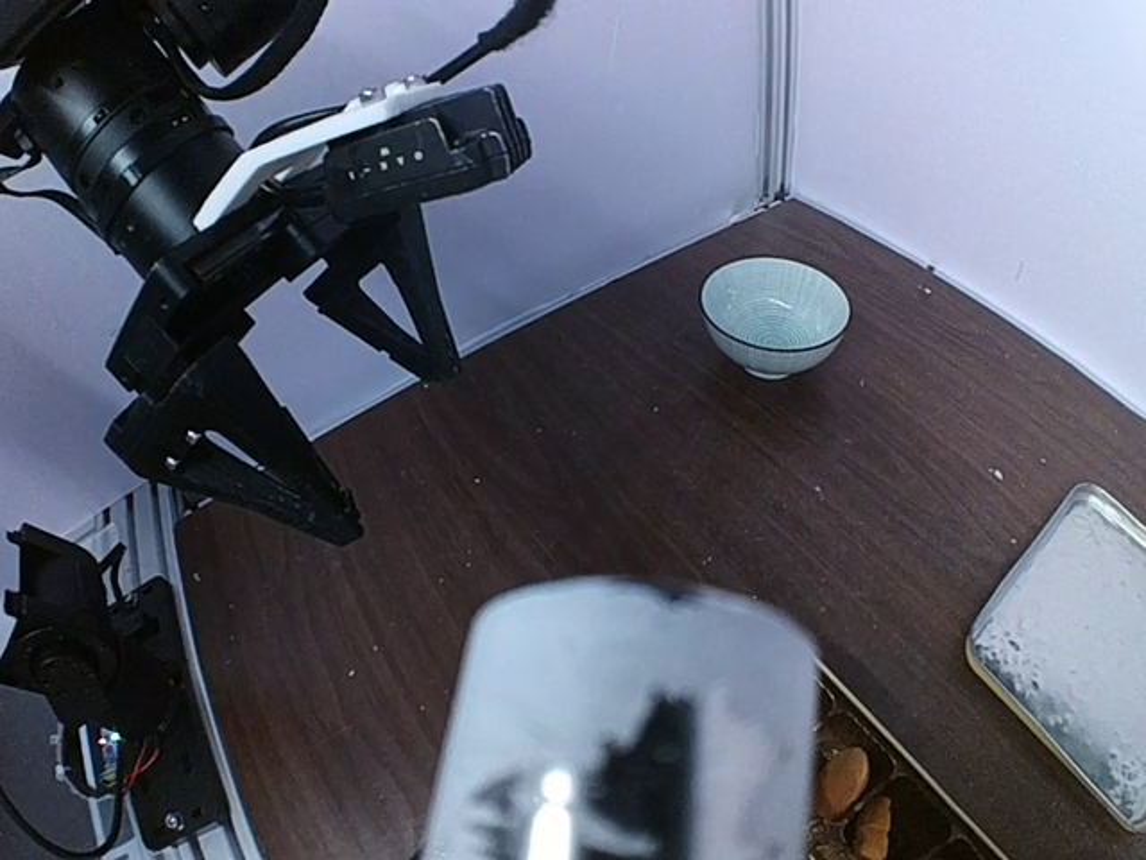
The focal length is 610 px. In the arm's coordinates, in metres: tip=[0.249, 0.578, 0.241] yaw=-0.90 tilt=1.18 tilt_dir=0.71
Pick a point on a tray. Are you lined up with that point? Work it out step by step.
Tray: pixel (933, 828)
Going straight down, the gripper lands at: (640, 845)
Gap right in the image ≈ 0.132 m
Gap up in the image ≈ -0.017 m (measured in the arm's xy plane; from this camera angle, the point appears above the landing spot)
Image right, in the arm's axes = (cos(yaw), sin(yaw)) = (cos(-0.90), sin(-0.90)) = (0.622, -0.783)
Image up, in the arm's axes = (-sin(yaw), cos(yaw)) = (0.783, 0.622)
Move = gap right × image right + gap up × image up = 0.132 × (0.622, -0.783) + (-0.017) × (0.783, 0.622) = (0.069, -0.114) m
Target = tip + move = (0.249, 0.578) + (0.069, -0.114) = (0.318, 0.464) m
Length of the move = √(0.069² + (-0.114)²) = 0.133 m
Lined up (within 0.02 m)? 0.133 ≥ 0.02, so no
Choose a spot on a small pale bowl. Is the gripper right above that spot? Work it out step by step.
Small pale bowl: pixel (778, 314)
Going straight down, the gripper lands at: (640, 845)
Gap right in the image ≈ 0.133 m
Gap up in the image ≈ 0.358 m
Image right, in the arm's axes = (cos(yaw), sin(yaw)) = (cos(-0.90), sin(-0.90)) = (0.622, -0.783)
Image up, in the arm's axes = (-sin(yaw), cos(yaw)) = (0.783, 0.622)
Move = gap right × image right + gap up × image up = 0.133 × (0.622, -0.783) + 0.358 × (0.783, 0.622) = (0.363, 0.119) m
Target = tip + move = (0.249, 0.578) + (0.363, 0.119) = (0.612, 0.697) m
Length of the move = √(0.363² + 0.119²) = 0.382 m
Lined up (within 0.02 m)? 0.382 ≥ 0.02, so no
